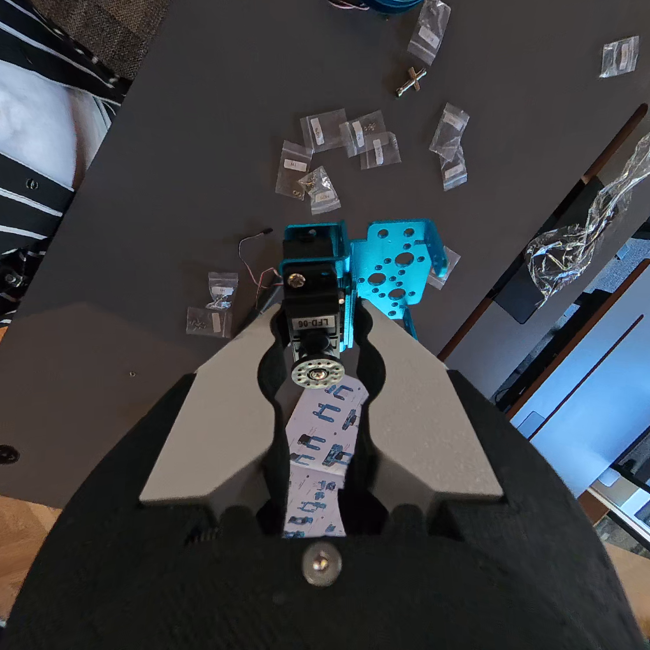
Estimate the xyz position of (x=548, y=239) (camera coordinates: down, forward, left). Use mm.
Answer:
(-144, 568, -382)

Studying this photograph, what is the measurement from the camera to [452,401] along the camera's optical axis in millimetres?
84

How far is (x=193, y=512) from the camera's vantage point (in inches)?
2.38

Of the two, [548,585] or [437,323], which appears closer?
[548,585]

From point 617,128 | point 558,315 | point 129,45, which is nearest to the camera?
point 617,128

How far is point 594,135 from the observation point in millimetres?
528

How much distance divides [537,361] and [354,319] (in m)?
1.530

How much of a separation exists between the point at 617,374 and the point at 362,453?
175.6 cm

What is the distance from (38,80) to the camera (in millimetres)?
337

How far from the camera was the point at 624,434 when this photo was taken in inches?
59.26

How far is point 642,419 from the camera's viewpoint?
1.501 meters

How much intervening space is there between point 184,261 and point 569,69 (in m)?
0.610

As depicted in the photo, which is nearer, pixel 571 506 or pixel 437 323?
pixel 571 506

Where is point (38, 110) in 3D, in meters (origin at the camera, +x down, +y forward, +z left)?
(-0.212, 0.339, 0.286)

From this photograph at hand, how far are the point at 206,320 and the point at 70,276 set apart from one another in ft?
0.567

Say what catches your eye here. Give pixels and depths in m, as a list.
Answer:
- black servo [310,301]: 0.114 m
- round servo horn [316,374]: 0.130 m
- dark grey table [188,109]: 0.398 m
- blue perforated metal bracket [398,267]: 0.135 m
- printed sheet [321,451]: 0.610 m

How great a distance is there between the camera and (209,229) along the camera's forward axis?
0.447m

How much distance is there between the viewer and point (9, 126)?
315 mm
